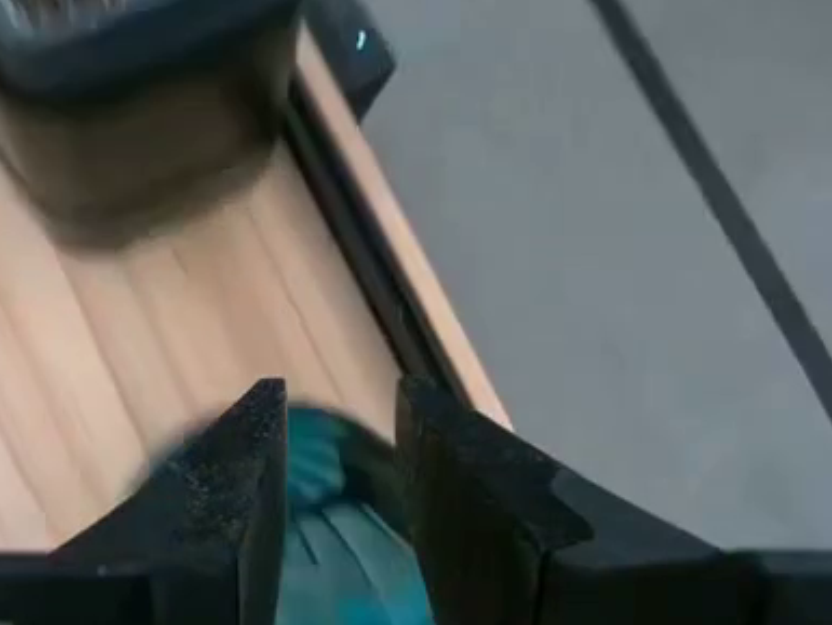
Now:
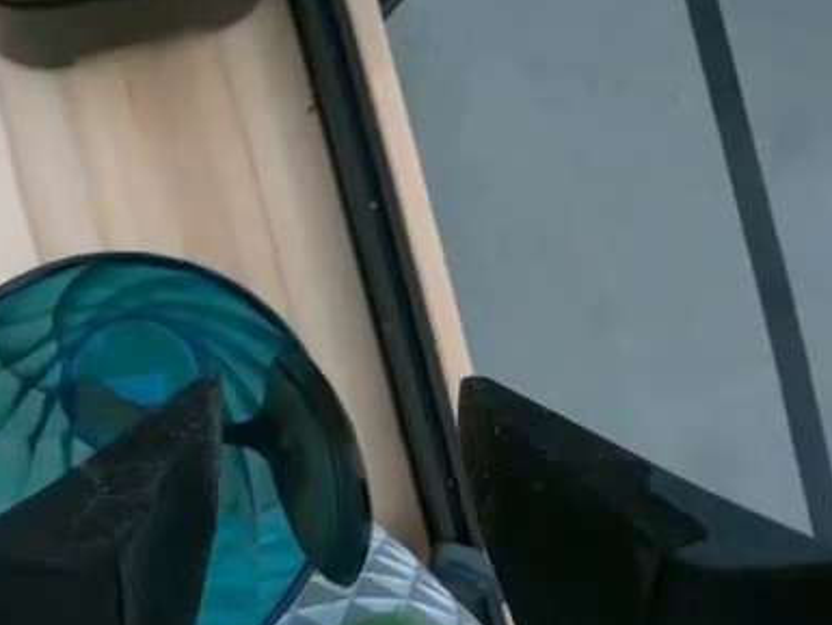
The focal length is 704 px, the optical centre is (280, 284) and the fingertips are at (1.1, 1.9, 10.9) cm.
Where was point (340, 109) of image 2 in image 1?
[354, 235]
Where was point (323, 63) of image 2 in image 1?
[333, 202]
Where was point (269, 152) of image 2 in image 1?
[303, 288]
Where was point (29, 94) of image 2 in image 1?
[98, 278]
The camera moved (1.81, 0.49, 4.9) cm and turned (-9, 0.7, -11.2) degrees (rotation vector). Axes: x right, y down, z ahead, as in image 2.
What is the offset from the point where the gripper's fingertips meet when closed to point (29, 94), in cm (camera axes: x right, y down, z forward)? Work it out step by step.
Same point in image 1: (98, 278)
Lens distortion: small
With the camera's turn undone = (98, 278) rotated by (9, -0.7, 11.2) degrees = (101, 130)
Parallax in x = 101 - 29 = 72 px
Pixels from centre = 101 - 280 = -179 px
Depth = (focal length * move right - pixels from centre * move ahead) / parallax = (704 * 1.81 - (-179) * 4.9) / 72 = (1274.24 - (-877.1)) / 72 = 2151.34 / 72 = 29.9 cm
Right of the camera = (x - centre x) * depth / focal length = (29 - 280) * 29.9 / 704 = -10.7 cm
Down from the camera = (y - centre y) * depth / focal length = (94 - 284) * 29.9 / 704 = -8.1 cm
From the fingertips = (right, down, depth) - fingertips = (-10.7, -8.1, 29.9) - (1.1, 1.9, 10.9) = (-11.8, -10.0, 19.0) cm
If I closed now, would that point be between the fingertips? no
